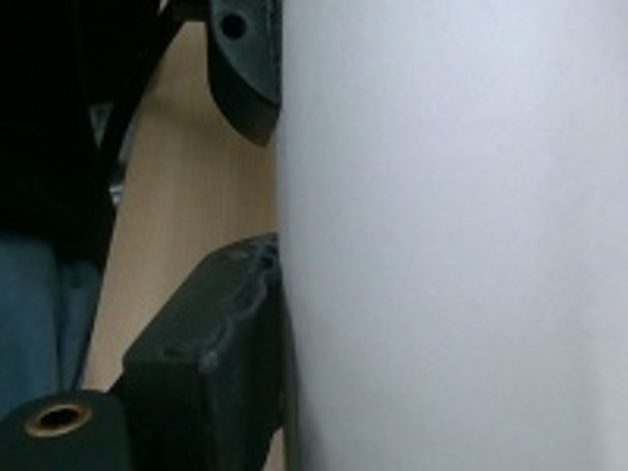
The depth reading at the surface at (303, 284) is 83 mm.
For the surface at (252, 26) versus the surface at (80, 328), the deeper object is the surface at (80, 328).
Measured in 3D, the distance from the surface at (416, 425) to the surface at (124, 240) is 252 mm.
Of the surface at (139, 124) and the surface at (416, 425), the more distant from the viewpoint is the surface at (139, 124).
